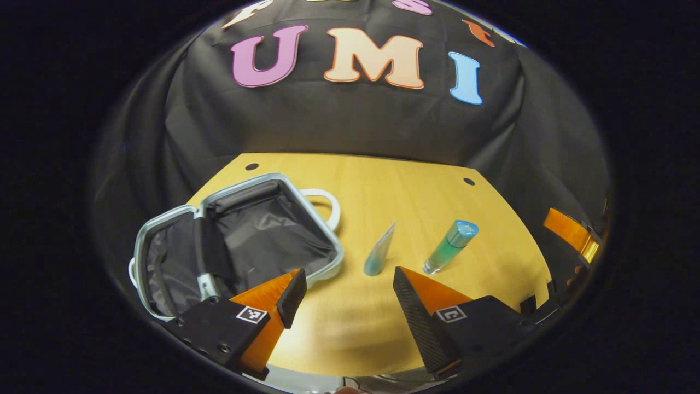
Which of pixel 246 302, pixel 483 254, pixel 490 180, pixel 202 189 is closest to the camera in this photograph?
pixel 246 302

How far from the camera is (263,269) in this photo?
25.8 cm

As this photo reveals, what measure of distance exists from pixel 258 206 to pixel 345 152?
40.2 cm

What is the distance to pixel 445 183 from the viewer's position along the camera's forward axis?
1.834 feet

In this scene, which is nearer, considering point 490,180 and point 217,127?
point 217,127

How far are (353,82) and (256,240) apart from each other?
579 millimetres

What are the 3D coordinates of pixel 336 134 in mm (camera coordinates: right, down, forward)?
(-54, -270, 589)

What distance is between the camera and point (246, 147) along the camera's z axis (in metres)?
0.611

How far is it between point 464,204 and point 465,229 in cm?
33.8

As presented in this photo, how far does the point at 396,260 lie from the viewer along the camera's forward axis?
1.030 feet

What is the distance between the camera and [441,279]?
0.276 meters

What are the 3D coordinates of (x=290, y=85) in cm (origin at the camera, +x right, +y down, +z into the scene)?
(-20.2, -43.8, 44.0)

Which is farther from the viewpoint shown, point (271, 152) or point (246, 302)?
point (271, 152)

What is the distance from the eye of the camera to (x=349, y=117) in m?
0.541

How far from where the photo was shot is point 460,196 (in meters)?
0.500

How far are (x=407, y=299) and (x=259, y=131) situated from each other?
2.362 feet

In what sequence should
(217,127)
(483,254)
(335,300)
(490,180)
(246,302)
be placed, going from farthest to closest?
(490,180) > (217,127) > (483,254) > (335,300) > (246,302)

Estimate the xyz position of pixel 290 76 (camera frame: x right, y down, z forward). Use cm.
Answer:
(-20.0, -46.7, 41.5)

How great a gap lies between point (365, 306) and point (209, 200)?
1.317ft

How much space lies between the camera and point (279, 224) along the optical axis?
0.343m

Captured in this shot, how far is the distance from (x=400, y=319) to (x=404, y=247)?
0.171m

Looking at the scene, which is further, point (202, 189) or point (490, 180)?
point (490, 180)

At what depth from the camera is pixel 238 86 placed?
40.5cm
